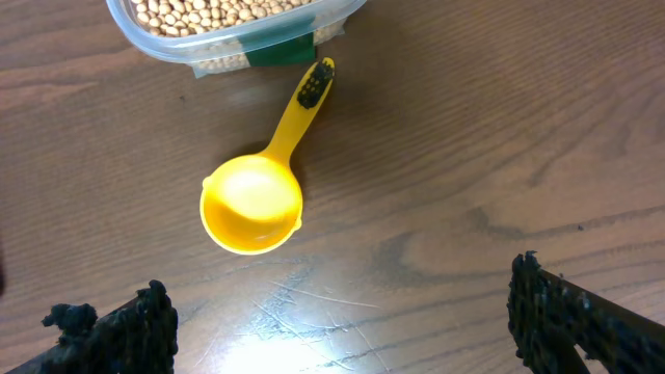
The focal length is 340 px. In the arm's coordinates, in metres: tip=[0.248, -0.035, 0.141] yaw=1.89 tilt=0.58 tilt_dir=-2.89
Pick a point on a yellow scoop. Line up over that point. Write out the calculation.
Yellow scoop: at (253, 193)
Going straight down, the gripper lands at: (320, 264)
Offset right in the image: about -0.046 m
Offset up in the image: about 0.048 m
Image right, in the arm's axes = (cos(yaw), sin(yaw)) = (cos(1.89), sin(1.89)) = (-0.314, 0.949)
Image up, in the arm's axes = (-sin(yaw), cos(yaw)) = (-0.949, -0.314)
Move = offset right * image right + offset up * image up = -0.046 * (-0.314, 0.949) + 0.048 * (-0.949, -0.314) = (-0.031, -0.059) m
Target = tip + move = (0.248, -0.035) + (-0.031, -0.059) = (0.217, -0.094) m
Distance to move = sqrt((-0.031)^2 + (-0.059)^2) = 0.067 m
Lined up before the move (within 0.02 m)? 0.067 >= 0.02, so no
